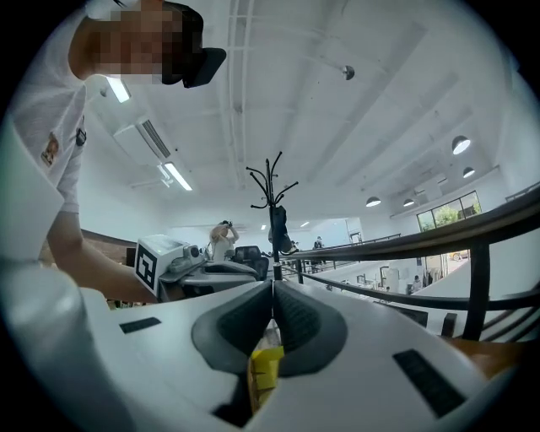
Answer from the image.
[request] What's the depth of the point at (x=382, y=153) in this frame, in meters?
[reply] The depth is 3.31 m.
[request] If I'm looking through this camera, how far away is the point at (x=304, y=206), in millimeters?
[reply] Its depth is about 4998 mm.
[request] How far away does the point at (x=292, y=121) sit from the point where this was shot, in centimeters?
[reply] Maybe 260 cm.
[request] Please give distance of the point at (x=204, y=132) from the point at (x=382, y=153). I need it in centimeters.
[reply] Looks like 550 cm.
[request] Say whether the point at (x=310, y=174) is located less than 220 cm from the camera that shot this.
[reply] No
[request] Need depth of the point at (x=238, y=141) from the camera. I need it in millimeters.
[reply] I'd estimate 2763 mm.
